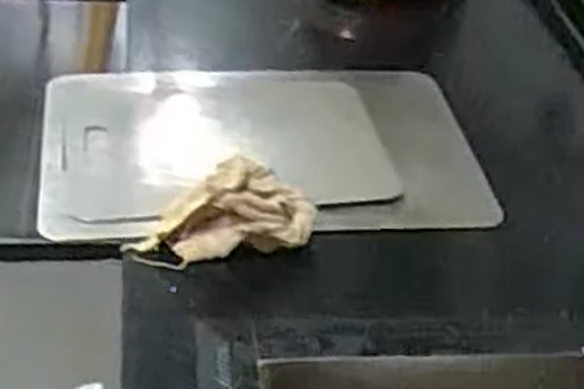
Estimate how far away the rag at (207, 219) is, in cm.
82.8
